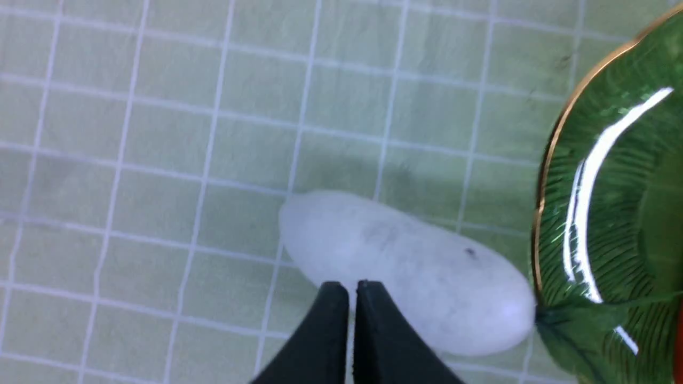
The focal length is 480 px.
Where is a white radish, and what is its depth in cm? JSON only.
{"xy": [459, 289], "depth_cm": 20.7}
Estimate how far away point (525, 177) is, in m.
0.27
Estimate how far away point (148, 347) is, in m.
0.27
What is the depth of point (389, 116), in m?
0.27
